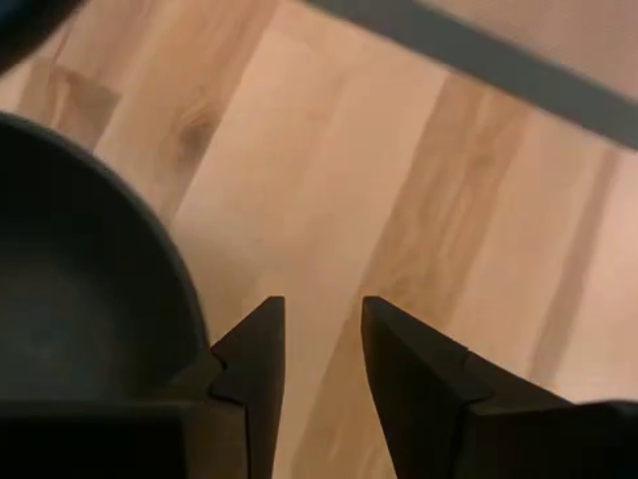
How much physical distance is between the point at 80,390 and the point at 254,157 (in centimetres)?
13.3

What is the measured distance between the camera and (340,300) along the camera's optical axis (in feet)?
0.710

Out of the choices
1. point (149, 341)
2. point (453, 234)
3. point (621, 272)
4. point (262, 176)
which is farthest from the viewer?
point (621, 272)

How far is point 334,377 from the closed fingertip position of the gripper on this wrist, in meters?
0.116

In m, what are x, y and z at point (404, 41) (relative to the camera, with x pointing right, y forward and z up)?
(0.044, 0.226, 0.102)

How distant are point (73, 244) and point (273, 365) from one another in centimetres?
13.7

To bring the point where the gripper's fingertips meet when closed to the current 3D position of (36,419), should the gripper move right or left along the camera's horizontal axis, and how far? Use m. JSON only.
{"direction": "left", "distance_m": 0.025}

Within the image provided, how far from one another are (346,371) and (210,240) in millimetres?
94

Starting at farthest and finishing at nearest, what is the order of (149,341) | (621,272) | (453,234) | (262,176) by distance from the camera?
(621,272) → (453,234) → (262,176) → (149,341)

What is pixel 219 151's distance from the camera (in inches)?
8.08

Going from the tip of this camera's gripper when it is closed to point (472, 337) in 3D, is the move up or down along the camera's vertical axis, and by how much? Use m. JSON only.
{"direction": "down", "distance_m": 0.031}

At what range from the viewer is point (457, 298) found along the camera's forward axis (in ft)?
0.755

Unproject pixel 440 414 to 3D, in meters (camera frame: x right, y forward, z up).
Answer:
(0.018, 0.066, -0.026)

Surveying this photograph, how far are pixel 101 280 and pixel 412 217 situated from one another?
0.152 m

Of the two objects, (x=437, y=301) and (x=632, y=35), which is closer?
(x=437, y=301)

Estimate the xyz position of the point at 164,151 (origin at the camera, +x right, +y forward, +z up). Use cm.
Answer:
(-7.4, 20.0, 4.2)

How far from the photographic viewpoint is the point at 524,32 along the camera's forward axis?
0.240m

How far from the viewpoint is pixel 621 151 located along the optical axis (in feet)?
0.826

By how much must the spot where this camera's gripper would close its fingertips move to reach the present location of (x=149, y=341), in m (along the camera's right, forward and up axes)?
(-0.075, 0.070, -0.024)

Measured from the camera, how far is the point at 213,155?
0.205 meters

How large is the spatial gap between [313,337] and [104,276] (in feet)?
0.331

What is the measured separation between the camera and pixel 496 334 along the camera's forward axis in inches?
9.21

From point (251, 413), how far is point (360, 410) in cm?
17.2

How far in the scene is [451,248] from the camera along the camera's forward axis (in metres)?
0.230

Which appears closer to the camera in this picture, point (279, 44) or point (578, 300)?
point (279, 44)

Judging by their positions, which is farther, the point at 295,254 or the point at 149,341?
the point at 295,254

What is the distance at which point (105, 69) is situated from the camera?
0.195 metres
